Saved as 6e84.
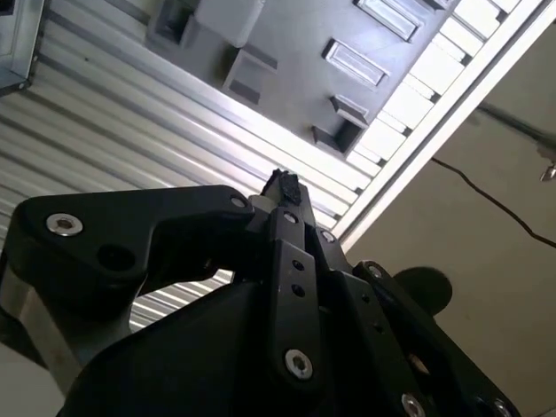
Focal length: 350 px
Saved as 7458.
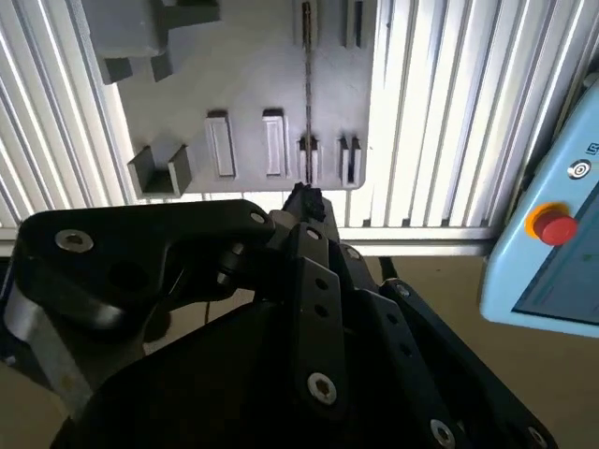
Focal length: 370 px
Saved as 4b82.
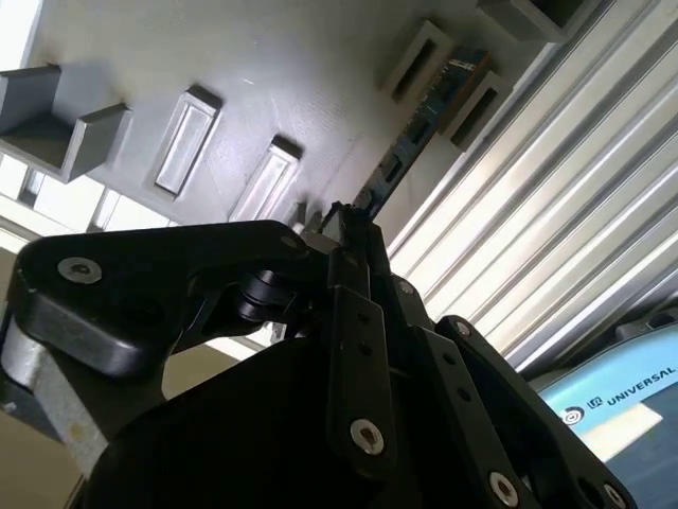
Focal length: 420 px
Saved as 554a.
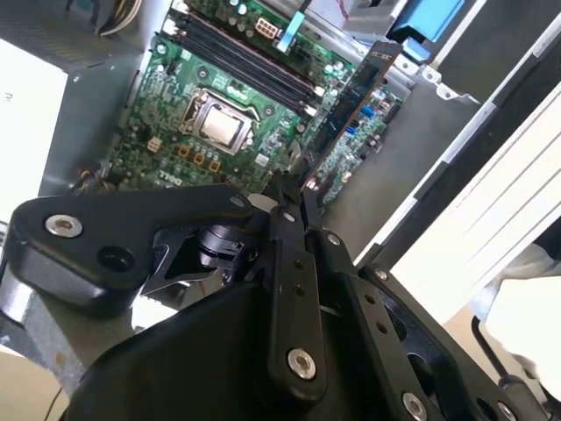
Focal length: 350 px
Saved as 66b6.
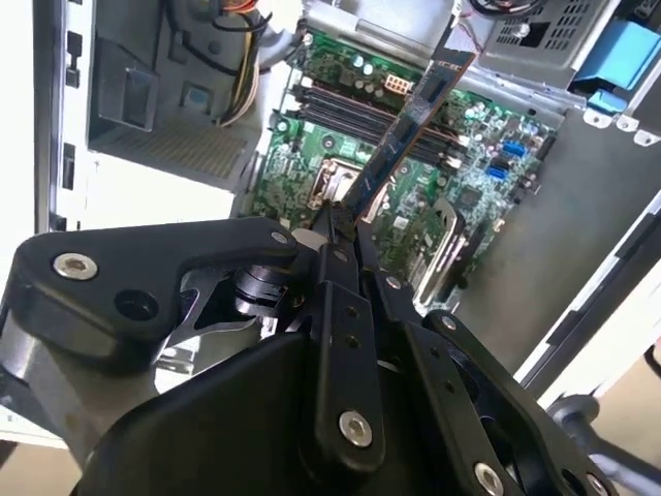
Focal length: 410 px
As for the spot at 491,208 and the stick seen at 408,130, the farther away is the spot at 491,208.
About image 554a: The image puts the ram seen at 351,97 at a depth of 151mm.
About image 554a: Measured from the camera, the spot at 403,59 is 211mm away.
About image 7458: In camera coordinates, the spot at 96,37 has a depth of 158mm.
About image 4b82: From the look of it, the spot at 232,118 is 215mm from the camera.
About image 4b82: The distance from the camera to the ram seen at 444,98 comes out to 141mm.
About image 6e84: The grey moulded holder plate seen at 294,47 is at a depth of 304mm.
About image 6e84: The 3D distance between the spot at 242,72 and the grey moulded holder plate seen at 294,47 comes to 51mm.
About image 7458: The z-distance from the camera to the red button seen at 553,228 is 305mm.
